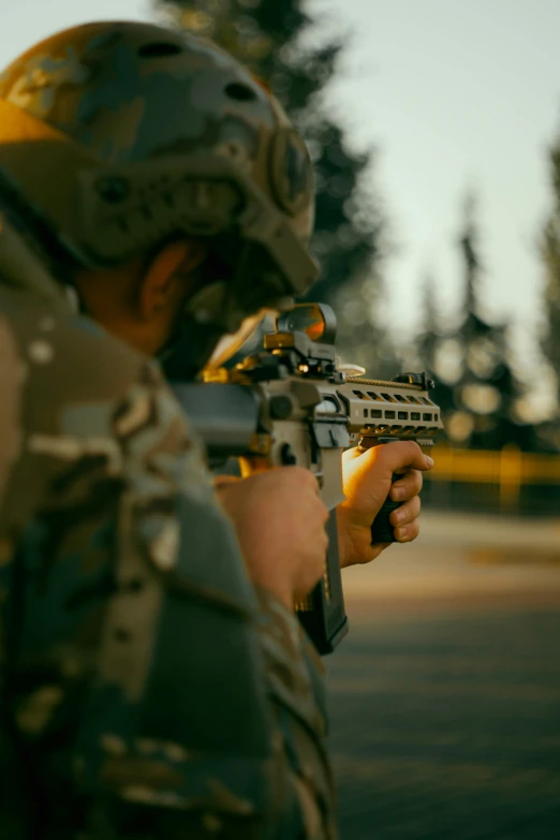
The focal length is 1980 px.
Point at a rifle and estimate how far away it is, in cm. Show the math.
Position in the image: (310, 429)
Edges: (278, 320), (345, 632)
Size in the image = √((345 − 278)² + (632 − 320)²) = 319 px
True size ≈ 29.0 cm
Distance from the camera = focal length × true size / size in the image = 1980 × 29.0 / 319 = 180.0 cm
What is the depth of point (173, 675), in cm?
118.5
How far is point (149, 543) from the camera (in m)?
1.180
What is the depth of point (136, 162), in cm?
136.7
